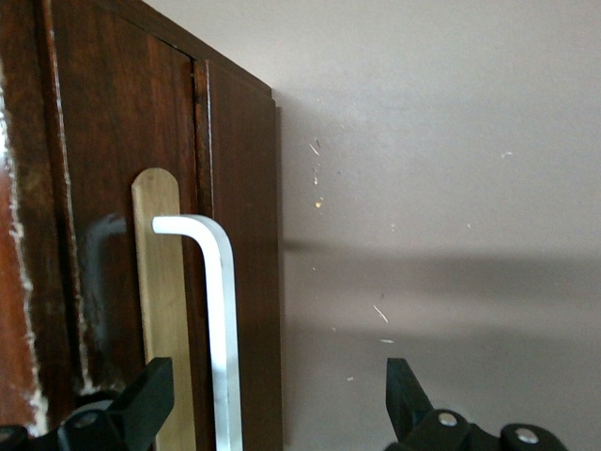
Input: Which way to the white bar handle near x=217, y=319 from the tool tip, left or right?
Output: left
